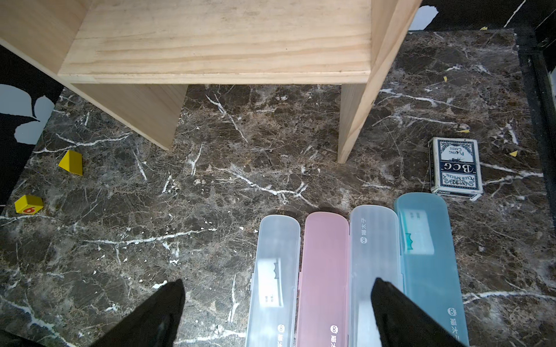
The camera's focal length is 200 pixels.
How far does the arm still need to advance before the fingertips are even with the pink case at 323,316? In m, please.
About 0.120 m
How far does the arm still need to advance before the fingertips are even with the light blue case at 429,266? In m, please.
About 0.149 m
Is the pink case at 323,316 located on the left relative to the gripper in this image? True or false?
False
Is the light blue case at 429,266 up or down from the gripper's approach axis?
Down
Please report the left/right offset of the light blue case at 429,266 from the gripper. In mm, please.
234 mm right
